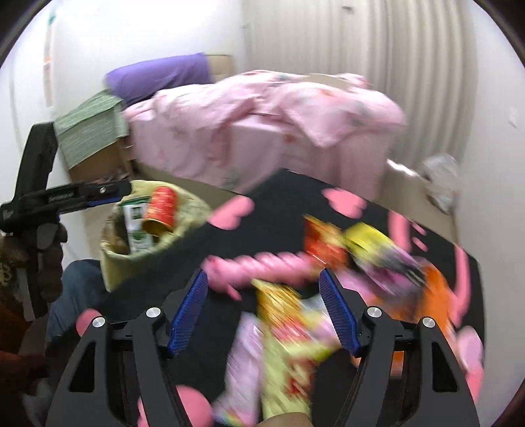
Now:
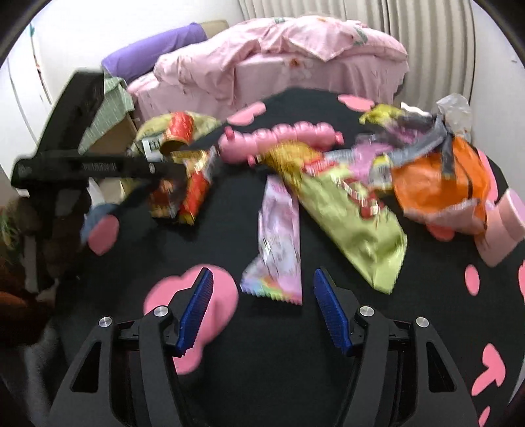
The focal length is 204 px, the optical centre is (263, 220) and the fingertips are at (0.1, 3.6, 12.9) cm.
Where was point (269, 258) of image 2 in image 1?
[235, 402]
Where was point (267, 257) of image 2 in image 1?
[233, 401]
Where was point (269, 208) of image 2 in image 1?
[238, 357]
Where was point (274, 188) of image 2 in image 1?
[247, 334]
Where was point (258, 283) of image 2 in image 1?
[226, 417]
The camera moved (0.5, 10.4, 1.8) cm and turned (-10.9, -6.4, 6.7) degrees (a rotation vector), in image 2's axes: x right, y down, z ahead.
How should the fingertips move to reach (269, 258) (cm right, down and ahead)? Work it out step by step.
Same point in image 1: (235, 402)
Lens distortion: too large to triangulate
Estimated depth ≈ 12.8 cm
Right of the camera = (x - centre x) × depth / focal length = (269 - 263) × 12.8 / 204 = 0.4 cm
Down from the camera = (y - centre y) × depth / focal length = (258 - 220) × 12.8 / 204 = 2.4 cm
From the fingertips = (right, down, depth) - fingertips = (0.4, 2.4, 12.8) - (0.1, 3.6, 12.9) = (0.3, -1.2, -0.1) cm
Would the fingertips close on that exact spot? maybe
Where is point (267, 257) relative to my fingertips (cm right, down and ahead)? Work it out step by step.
Same point in image 1: (233, 401)
Lens distortion: too large to triangulate
Estimated depth ≈ 12.8 cm
Right of the camera = (x - centre x) × depth / focal length = (267 - 263) × 12.8 / 204 = 0.3 cm
Down from the camera = (y - centre y) × depth / focal length = (257 - 220) × 12.8 / 204 = 2.3 cm
From the fingertips = (right, down, depth) - fingertips = (0.3, 2.3, 12.8) - (0.1, 3.6, 12.9) = (0.2, -1.3, -0.1) cm
Would the fingertips close on that exact spot? maybe
